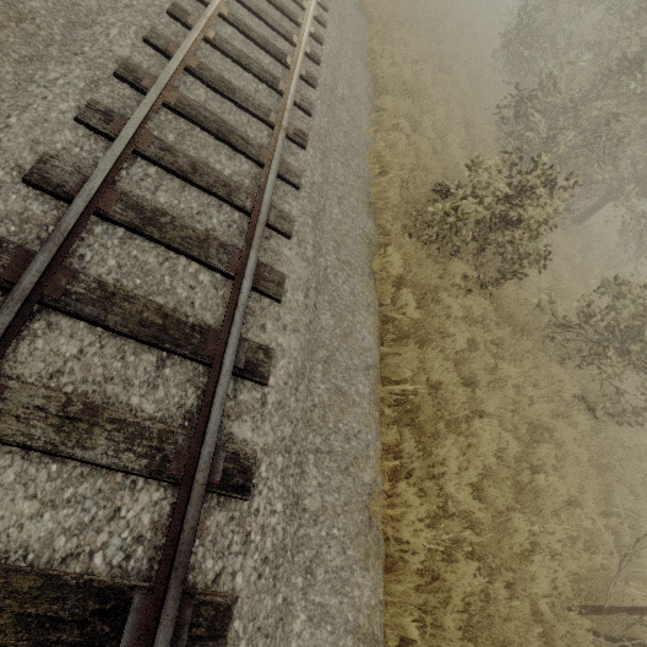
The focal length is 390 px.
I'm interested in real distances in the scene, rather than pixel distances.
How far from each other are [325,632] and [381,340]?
373 cm

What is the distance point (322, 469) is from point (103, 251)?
2816 millimetres

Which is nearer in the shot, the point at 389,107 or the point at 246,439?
the point at 246,439

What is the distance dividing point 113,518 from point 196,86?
5.13 m

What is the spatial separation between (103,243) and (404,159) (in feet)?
23.2

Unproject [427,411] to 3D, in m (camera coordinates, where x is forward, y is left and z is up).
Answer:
(5.00, -1.28, -1.10)

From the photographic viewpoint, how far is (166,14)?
17.8 feet

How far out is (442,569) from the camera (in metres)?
4.18

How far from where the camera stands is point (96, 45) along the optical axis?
436 centimetres

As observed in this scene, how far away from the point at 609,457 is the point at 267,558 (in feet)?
24.6

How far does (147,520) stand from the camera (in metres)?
2.61

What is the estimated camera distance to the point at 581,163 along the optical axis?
1099 cm

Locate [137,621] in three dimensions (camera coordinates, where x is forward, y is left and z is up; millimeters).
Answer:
(2299, 1113, -1780)

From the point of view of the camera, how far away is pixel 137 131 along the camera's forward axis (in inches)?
157

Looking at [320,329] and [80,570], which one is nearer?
[80,570]

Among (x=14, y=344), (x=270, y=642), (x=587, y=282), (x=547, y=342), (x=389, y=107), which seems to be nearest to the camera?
(x=14, y=344)

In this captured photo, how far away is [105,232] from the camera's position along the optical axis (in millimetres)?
3358

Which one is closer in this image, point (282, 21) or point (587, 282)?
point (282, 21)

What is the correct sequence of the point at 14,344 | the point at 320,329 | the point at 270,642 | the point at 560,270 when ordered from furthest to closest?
the point at 560,270
the point at 320,329
the point at 270,642
the point at 14,344

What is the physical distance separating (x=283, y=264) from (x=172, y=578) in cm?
316

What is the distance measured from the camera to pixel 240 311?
3.57 meters

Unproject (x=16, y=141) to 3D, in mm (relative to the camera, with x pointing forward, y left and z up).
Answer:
(3241, 2667, 1579)

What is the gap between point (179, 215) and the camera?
3940 millimetres
